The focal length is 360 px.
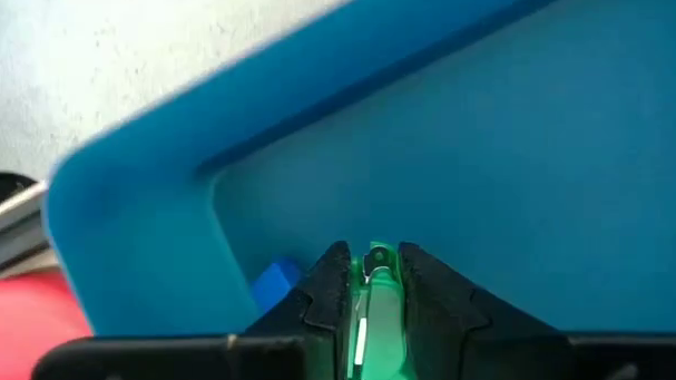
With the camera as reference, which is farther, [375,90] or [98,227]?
[375,90]

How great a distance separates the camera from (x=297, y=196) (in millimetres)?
151

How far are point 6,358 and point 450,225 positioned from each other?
0.625ft

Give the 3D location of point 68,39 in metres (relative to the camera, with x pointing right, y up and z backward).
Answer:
(-0.126, 0.070, -0.167)

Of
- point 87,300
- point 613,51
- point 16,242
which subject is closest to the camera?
point 87,300

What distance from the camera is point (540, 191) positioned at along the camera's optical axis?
0.135 meters

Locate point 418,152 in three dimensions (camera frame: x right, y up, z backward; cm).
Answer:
(3.1, 1.5, -14.1)

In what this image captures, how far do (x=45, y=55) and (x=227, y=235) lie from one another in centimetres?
12.5

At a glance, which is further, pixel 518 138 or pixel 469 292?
pixel 518 138

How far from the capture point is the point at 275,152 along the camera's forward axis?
150 mm

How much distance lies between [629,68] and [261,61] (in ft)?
0.419

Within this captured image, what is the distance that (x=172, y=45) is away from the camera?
0.518 feet

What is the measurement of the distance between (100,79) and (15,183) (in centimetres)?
7.1

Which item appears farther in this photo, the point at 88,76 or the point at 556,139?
the point at 88,76

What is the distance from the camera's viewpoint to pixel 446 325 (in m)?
0.066

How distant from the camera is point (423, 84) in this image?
5.45 inches

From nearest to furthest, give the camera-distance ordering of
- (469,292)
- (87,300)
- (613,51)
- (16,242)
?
(469,292), (87,300), (613,51), (16,242)

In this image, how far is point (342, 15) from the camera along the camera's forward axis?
3.31 inches

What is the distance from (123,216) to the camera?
121 mm

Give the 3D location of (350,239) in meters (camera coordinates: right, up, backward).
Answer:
(0.005, -0.020, -0.149)

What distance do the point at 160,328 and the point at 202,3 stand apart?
0.131 m

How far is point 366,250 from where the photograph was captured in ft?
0.485

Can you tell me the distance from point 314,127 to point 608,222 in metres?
0.116
